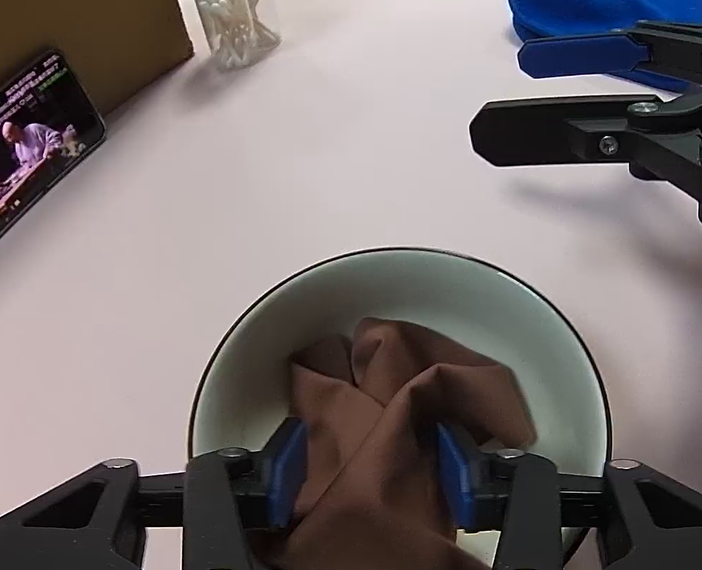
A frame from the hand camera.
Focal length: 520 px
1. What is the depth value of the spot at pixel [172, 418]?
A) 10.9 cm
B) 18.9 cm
B
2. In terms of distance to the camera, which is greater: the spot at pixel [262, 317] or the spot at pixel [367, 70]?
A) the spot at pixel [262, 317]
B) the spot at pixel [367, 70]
B
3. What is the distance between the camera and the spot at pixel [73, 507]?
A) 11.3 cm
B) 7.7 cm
B
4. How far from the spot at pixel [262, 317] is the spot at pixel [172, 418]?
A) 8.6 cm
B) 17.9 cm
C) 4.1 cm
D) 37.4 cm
A
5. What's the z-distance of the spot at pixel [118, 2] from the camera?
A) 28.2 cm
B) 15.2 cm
A
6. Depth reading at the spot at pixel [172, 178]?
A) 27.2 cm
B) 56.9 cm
A
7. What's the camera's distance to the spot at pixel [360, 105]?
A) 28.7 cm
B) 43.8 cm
A
